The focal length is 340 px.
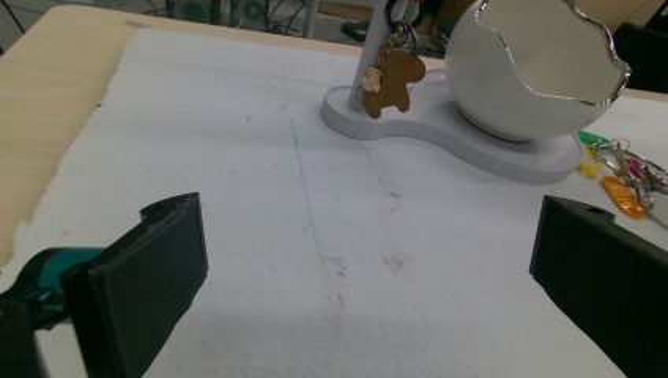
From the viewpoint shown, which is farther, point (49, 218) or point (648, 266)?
point (49, 218)

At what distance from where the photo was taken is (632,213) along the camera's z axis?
281 mm

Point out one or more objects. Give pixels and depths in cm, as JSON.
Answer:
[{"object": "brown bear-shaped keychain", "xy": [393, 81], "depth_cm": 23.8}]

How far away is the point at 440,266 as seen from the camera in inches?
7.77

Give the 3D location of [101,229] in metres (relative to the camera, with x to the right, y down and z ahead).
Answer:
(-0.114, 0.020, 0.166)

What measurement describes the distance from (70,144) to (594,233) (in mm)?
279

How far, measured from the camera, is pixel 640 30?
2.46 meters

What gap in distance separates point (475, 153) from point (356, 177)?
0.11 metres

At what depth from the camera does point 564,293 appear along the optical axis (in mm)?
84

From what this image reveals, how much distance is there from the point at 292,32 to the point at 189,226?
2.04 metres

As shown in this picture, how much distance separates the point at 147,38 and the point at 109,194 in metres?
0.20

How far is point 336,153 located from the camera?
0.25m

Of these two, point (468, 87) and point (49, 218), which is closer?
point (49, 218)

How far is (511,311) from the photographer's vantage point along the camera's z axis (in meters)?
0.19

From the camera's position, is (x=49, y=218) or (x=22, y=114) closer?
(x=49, y=218)

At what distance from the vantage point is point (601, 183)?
1.009ft

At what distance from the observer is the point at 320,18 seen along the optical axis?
231.6 centimetres

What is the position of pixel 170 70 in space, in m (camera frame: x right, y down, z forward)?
(-0.135, -0.098, 0.280)
